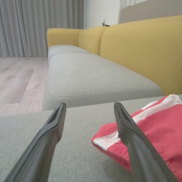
Query: Let me check the distance from the spot at x=58, y=51 to the mustard-yellow padded backrest at x=167, y=50.
Result: 1265 millimetres.
Query: Distance of the spot at x=3, y=58 relative to the spot at x=101, y=72?
Result: 3168 millimetres.
Query: Estimate the distance from the camera to the spot at x=58, y=51.
Result: 1579 millimetres.
Query: am i right that the spot at x=137, y=156 is further from camera than the mustard-yellow padded backrest at x=167, y=50
Result: No.
